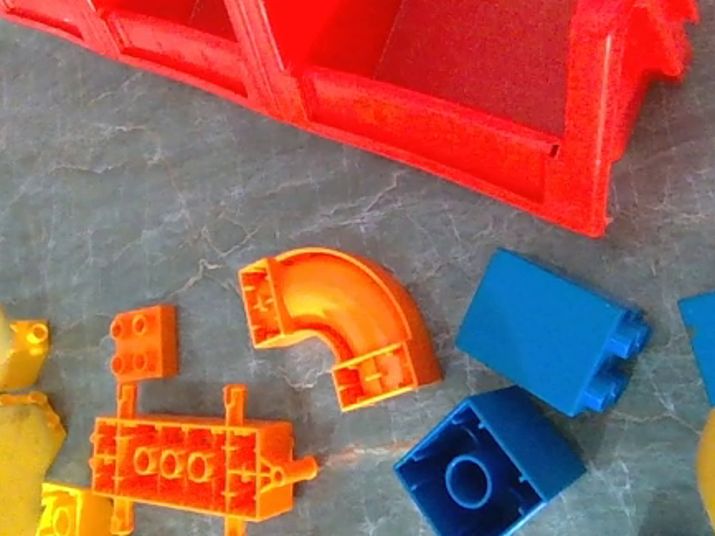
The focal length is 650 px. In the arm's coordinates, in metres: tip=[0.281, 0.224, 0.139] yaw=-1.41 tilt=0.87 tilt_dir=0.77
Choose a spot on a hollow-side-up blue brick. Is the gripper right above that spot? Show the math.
Hollow-side-up blue brick: at (486, 472)
Where the gripper would land: (573, 392)
Offset right in the image: about -0.021 m
Offset up in the image: about -0.020 m
Image right, in the arm's axes = (cos(yaw), sin(yaw)) = (cos(-1.41), sin(-1.41)) = (0.160, -0.987)
Image up, in the arm's axes = (-sin(yaw), cos(yaw)) = (0.987, 0.160)
Move = offset right * image right + offset up * image up = -0.021 * (0.160, -0.987) + (-0.020) * (0.987, 0.160) = (-0.023, 0.018) m
New position = tip + move = (0.281, 0.224) + (-0.023, 0.018) = (0.258, 0.242) m
Distance to move = sqrt((-0.023)^2 + 0.018^2) = 0.029 m
Lined up (within 0.02 m)? 0.029 >= 0.02, so no
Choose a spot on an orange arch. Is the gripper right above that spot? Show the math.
Orange arch: at (342, 324)
Where the gripper would land: (573, 392)
Offset right in the image: about -0.087 m
Offset up in the image: about 0.020 m
Image right, in the arm's axes = (cos(yaw), sin(yaw)) = (cos(-1.41), sin(-1.41)) = (0.160, -0.987)
Image up, in the arm's axes = (-sin(yaw), cos(yaw)) = (0.987, 0.160)
Move = offset right * image right + offset up * image up = -0.087 * (0.160, -0.987) + 0.020 * (0.987, 0.160) = (0.006, 0.089) m
New position = tip + move = (0.281, 0.224) + (0.006, 0.089) = (0.287, 0.313) m
Distance to move = sqrt(0.006^2 + 0.089^2) = 0.089 m
Lined up (within 0.02 m)? 0.089 >= 0.02, so no
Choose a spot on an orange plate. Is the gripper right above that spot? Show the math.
Orange plate: at (189, 465)
Where the gripper would land: (573, 392)
Offset right in the image: about -0.153 m
Offset up in the image: about -0.034 m
Image right, in the arm's axes = (cos(yaw), sin(yaw)) = (cos(-1.41), sin(-1.41)) = (0.160, -0.987)
Image up, in the arm's axes = (-sin(yaw), cos(yaw)) = (0.987, 0.160)
Move = offset right * image right + offset up * image up = -0.153 * (0.160, -0.987) + (-0.034) * (0.987, 0.160) = (-0.058, 0.146) m
New position = tip + move = (0.281, 0.224) + (-0.058, 0.146) = (0.223, 0.370) m
Distance to move = sqrt((-0.058)^2 + 0.146^2) = 0.157 m
Lined up (within 0.02 m)? 0.157 >= 0.02, so no
